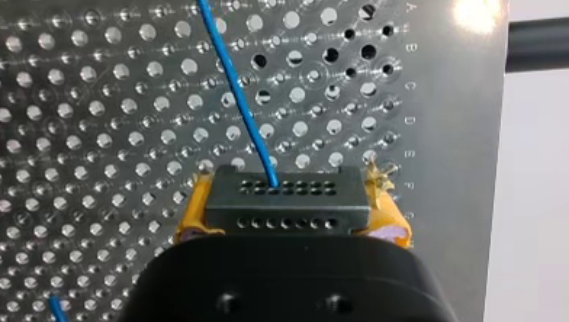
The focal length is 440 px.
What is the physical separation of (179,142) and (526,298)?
0.28m

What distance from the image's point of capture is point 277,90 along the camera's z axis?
266 mm

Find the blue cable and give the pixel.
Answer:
[238, 87]

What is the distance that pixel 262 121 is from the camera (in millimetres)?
273

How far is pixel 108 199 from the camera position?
284 mm

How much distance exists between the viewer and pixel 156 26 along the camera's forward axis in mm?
247

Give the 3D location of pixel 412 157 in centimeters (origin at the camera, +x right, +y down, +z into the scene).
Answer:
(8.2, -0.2, 28.0)

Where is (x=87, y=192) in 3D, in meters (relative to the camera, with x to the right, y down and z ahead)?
(-0.127, 0.020, 0.284)

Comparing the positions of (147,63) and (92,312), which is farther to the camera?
(92,312)

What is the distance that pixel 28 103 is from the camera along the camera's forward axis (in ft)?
0.88

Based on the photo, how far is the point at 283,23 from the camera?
25.5 centimetres

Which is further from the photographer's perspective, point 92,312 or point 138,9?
point 92,312

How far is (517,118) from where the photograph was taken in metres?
0.28

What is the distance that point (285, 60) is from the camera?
0.853 ft

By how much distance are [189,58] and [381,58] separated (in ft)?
0.37

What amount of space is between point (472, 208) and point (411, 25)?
0.12 m

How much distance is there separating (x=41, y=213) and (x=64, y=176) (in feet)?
0.11
